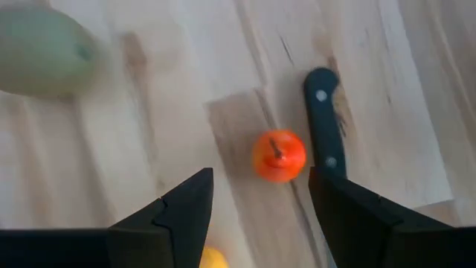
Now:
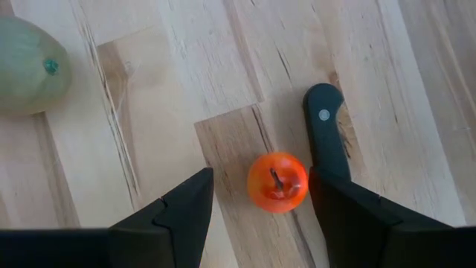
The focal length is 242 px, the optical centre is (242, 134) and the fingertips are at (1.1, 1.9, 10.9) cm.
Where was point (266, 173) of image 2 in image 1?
[268, 146]
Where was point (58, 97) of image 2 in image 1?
[86, 80]
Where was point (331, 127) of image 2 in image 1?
[327, 107]
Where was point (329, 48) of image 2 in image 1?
[329, 34]
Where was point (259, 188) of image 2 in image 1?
[262, 160]
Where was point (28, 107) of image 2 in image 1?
[63, 88]
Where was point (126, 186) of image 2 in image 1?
[145, 161]
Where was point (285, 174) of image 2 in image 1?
[285, 146]
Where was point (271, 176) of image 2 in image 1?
[272, 147]
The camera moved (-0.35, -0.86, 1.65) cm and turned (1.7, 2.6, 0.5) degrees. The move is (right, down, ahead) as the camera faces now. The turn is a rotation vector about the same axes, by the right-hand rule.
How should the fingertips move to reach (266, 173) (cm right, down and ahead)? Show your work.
Same point in image 1: (268, 146)
Lens distortion: small
Corrected for the turn = (268, 146) rotated by (-1.7, -2.6, -0.5) degrees = (257, 153)
Parallax in y = 153 − 173 = -20 px
Pixels from centre = 153 − 134 = 19 px
Depth = (focal length × move down − pixels from centre × move ahead) ÷ parallax = (242 × (-0.86) − 19 × 1.65) ÷ (-20) = (-208.12 − 31.35) ÷ (-20) = -239.47 ÷ (-20) = 12.0 cm
Right of the camera = (x − centre x) × depth ÷ focal length = (266 − 242) × 12.0 ÷ 242 = 1.2 cm
Down from the camera = (y − centre y) × depth ÷ focal length = (173 − 134) × 12.0 ÷ 242 = 1.9 cm
From the fingertips = (right, down, depth) − fingertips = (1.2, 1.9, 12.0) − (1.1, 1.9, 10.9) = (0.1, 0.0, 1.1) cm
Between the fingers? maybe
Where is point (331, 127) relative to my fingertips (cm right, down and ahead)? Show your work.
Same point in image 1: (327, 107)
Lens distortion: small
Corrected for the turn = (327, 107) rotated by (-1.7, -2.6, -0.5) degrees = (314, 114)
Parallax in x = 314 − 331 = -17 px
Pixels from centre = 314 − 242 = 72 px
Depth = (focal length × move right − pixels from centre × move ahead) ÷ parallax = (242 × (-0.35) − 72 × 1.65) ÷ (-17) = (-84.7 − 118.8) ÷ (-17) = -203.5 ÷ (-17) = 12.0 cm
Right of the camera = (x − centre x) × depth ÷ focal length = (331 − 242) × 12.0 ÷ 242 = 4.4 cm
Down from the camera = (y − centre y) × depth ÷ focal length = (127 − 134) × 12.0 ÷ 242 = -0.3 cm
From the fingertips = (right, down, depth) − fingertips = (4.4, -0.3, 12.0) − (1.1, 1.9, 10.9) = (3.3, -2.2, 1.1) cm
Between the fingers? no
